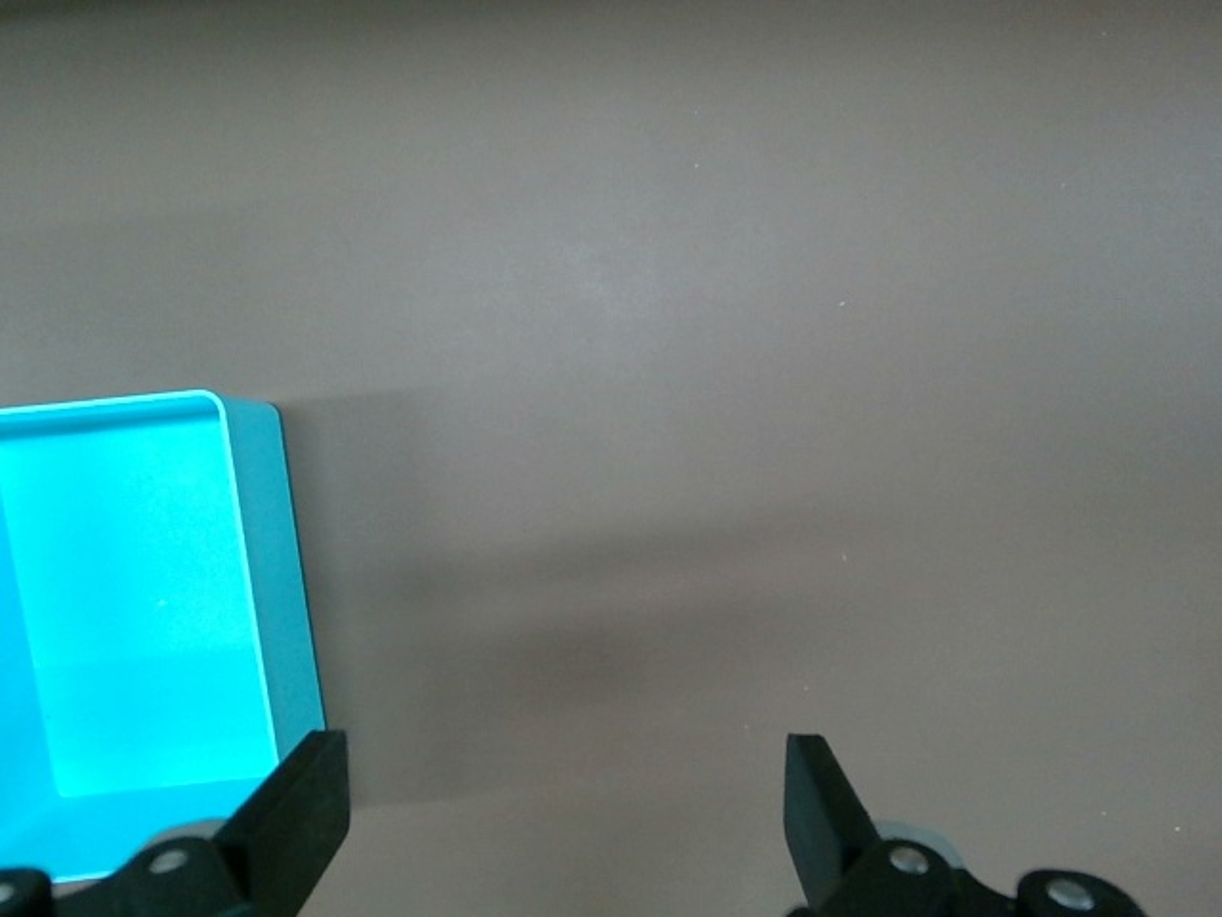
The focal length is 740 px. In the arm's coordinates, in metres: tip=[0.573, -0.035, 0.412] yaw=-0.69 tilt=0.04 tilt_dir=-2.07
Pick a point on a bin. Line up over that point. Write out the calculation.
Bin: pixel (256, 572)
Where the gripper would land: (599, 483)
Offset right in the image ≈ -0.213 m
Offset up in the image ≈ -0.037 m
Image right, in the arm's axes = (cos(yaw), sin(yaw)) = (cos(-0.69), sin(-0.69)) = (0.771, -0.637)
Image up, in the arm's axes = (-sin(yaw), cos(yaw)) = (0.637, 0.771)
Move = offset right · image right + offset up · image up = -0.213 · (0.771, -0.637) + (-0.037) · (0.637, 0.771) = (-0.188, 0.107) m
Target = tip + move = (0.573, -0.035) + (-0.188, 0.107) = (0.385, 0.072) m
Length of the move = √((-0.188)² + 0.107²) = 0.216 m
Lined up to begin with (within 0.02 m)? 0.216 ≥ 0.02, so no
